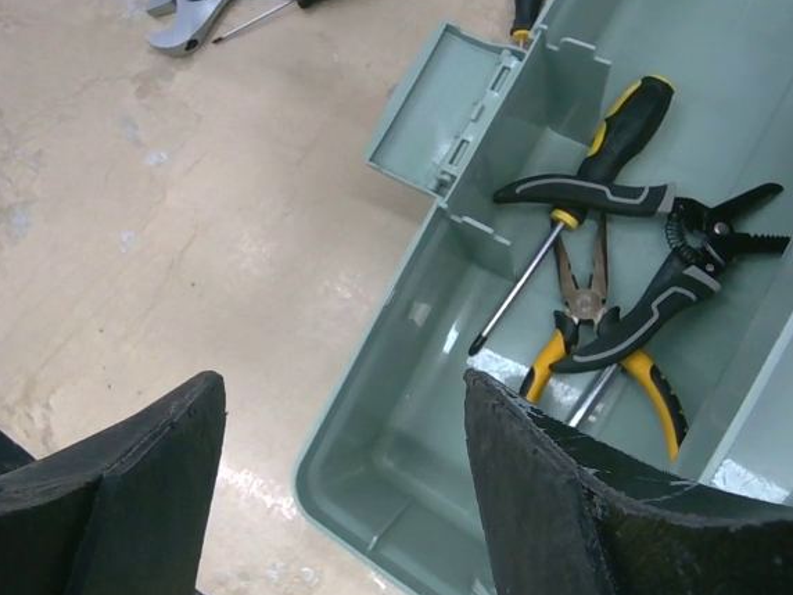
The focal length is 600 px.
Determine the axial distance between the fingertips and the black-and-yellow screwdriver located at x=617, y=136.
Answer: In the gripper's forward direction, the gap from the tips to the black-and-yellow screwdriver located at x=617, y=136 measures 0.222 m.
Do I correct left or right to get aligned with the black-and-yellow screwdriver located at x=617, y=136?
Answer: With respect to the fingers, the black-and-yellow screwdriver located at x=617, y=136 is located on the right.
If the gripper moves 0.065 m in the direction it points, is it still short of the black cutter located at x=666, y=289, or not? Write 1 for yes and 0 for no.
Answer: 1
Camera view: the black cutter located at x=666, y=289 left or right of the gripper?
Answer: With the gripper as reference, the black cutter located at x=666, y=289 sits to the right.
